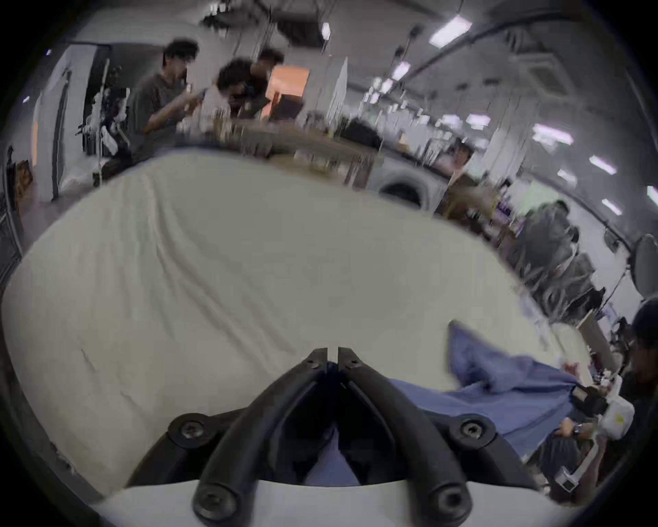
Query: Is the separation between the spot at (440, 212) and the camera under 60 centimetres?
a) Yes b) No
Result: b
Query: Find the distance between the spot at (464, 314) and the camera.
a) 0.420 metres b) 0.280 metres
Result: a
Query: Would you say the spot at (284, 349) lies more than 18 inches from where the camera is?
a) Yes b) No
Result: b
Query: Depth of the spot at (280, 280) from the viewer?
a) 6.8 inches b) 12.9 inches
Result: b
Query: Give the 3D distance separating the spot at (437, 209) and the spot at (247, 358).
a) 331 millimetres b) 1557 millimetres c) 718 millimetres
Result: b
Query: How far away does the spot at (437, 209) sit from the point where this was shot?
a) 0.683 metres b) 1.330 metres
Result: b
